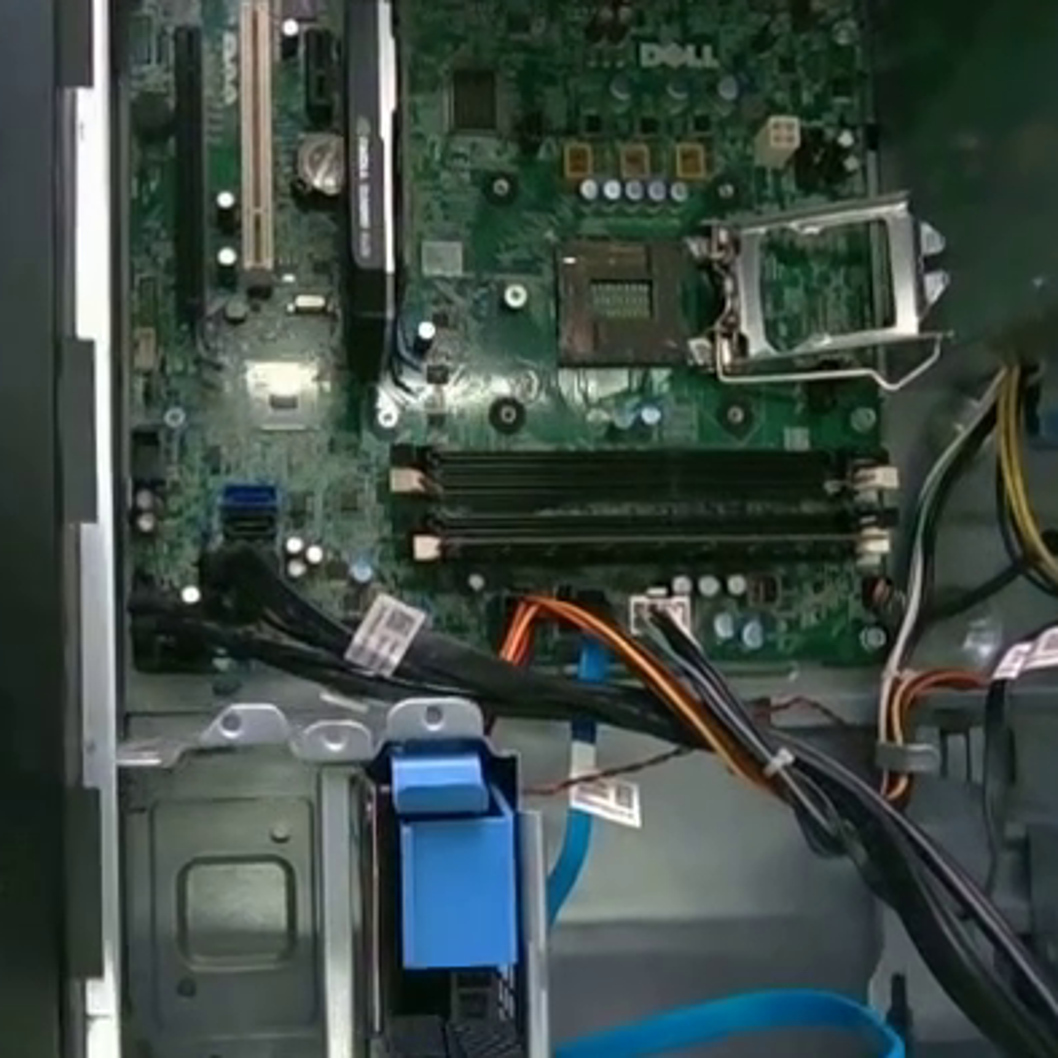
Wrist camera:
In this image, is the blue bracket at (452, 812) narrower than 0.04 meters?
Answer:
Yep
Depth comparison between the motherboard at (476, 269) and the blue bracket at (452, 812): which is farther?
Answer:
The motherboard
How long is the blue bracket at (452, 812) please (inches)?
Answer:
About 1.5 inches
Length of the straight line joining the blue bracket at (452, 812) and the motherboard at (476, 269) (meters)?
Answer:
About 0.214 meters
